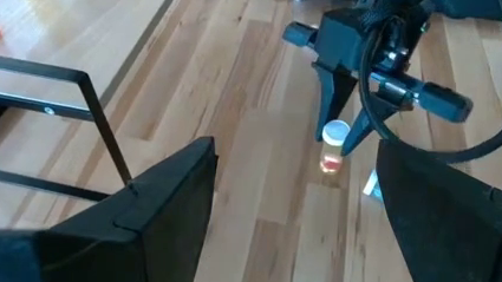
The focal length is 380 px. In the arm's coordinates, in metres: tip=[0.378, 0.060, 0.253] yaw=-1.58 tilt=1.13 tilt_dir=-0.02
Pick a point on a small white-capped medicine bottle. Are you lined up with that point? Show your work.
Small white-capped medicine bottle: pixel (332, 149)
Spot straight below the gripper: below the picture
Gap right in the picture ≈ 0.057 m
Gap up in the picture ≈ 0.166 m
Picture right, in the arm's axes = (cos(yaw), sin(yaw)) = (cos(-1.58), sin(-1.58)) = (-0.009, -1.000)
Picture up, in the arm's axes = (-sin(yaw), cos(yaw)) = (1.000, -0.009)
Move = gap right × picture right + gap up × picture up = 0.057 × (-0.009, -1.000) + 0.166 × (1.000, -0.009) = (0.165, -0.058) m
Goal = tip + move = (0.378, 0.060) + (0.165, -0.058) = (0.543, 0.002) m
Distance to move = √(0.165² + (-0.058)²) = 0.175 m
Lined up (within 0.02 m)? 0.175 ≥ 0.02, so no
